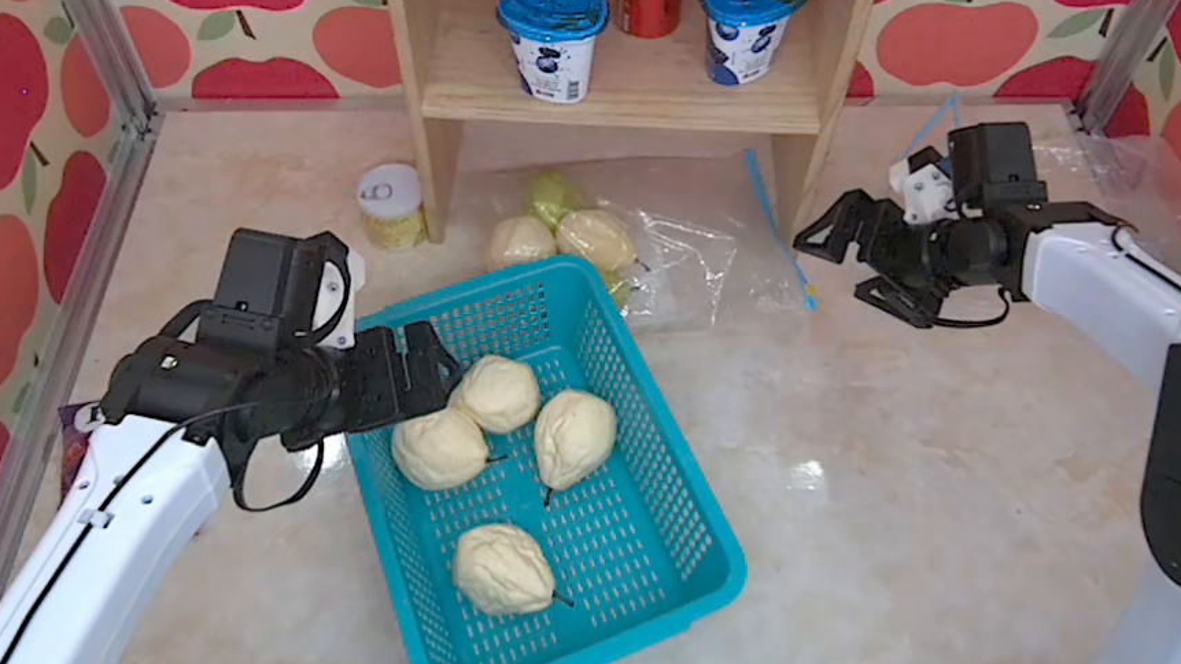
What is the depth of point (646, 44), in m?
0.988
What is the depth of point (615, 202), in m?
1.128
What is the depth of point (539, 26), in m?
0.871
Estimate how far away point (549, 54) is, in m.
0.884
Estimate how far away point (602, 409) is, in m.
0.908
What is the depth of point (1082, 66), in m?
1.233
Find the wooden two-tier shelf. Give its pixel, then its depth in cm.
(654, 88), 95.5 cm
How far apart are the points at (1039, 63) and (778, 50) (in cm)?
48.2
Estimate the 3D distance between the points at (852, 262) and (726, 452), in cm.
25.9
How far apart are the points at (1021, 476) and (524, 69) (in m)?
0.596
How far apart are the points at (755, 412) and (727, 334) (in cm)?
8.4
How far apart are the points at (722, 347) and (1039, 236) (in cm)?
39.0
